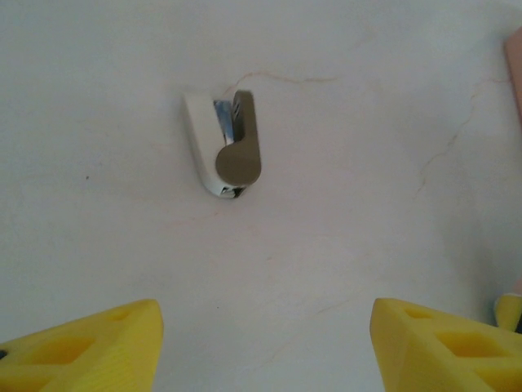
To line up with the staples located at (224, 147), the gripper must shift left.
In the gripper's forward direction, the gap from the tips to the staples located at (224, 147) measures 10cm.
